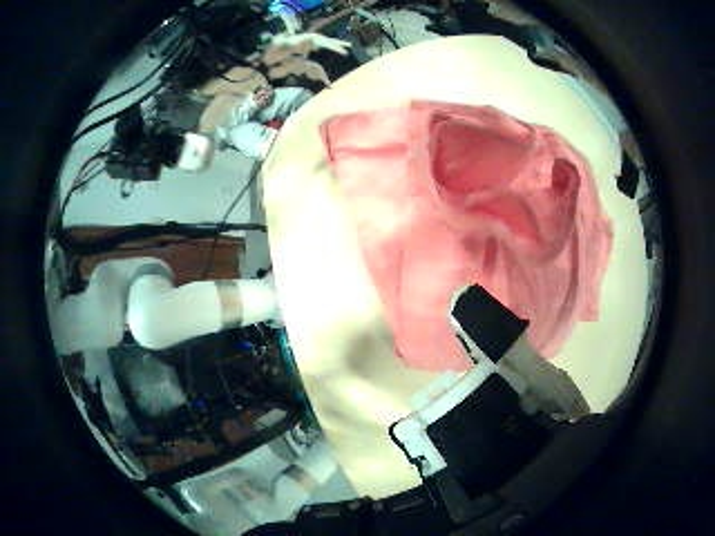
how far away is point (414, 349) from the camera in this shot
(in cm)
Looks like 14.7 centimeters.
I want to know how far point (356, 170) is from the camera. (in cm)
18.5 centimeters, roughly.
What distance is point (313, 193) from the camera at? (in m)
0.277 meters or so.
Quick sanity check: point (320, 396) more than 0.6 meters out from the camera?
no
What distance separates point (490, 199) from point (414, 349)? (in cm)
About 16.0 centimeters, straight-line.
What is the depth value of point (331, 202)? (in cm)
Depth: 25.7 centimeters.
